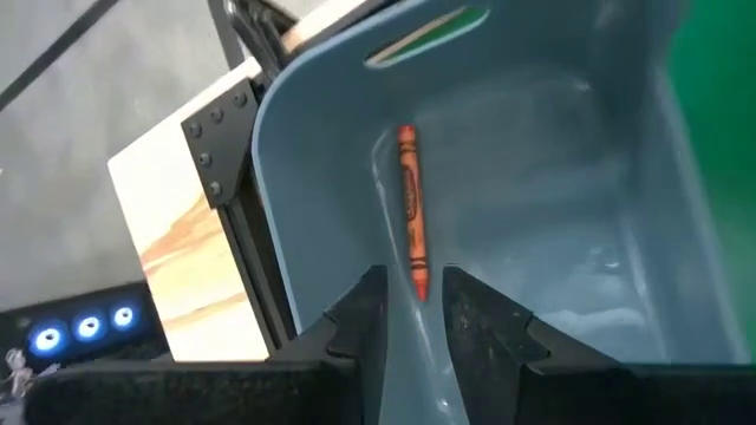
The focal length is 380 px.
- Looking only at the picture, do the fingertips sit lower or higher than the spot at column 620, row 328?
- higher
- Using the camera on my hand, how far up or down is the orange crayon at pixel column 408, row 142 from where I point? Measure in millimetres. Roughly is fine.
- 23 mm up
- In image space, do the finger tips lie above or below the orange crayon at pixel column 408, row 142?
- below
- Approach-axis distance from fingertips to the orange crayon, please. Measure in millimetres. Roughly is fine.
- ~105 mm
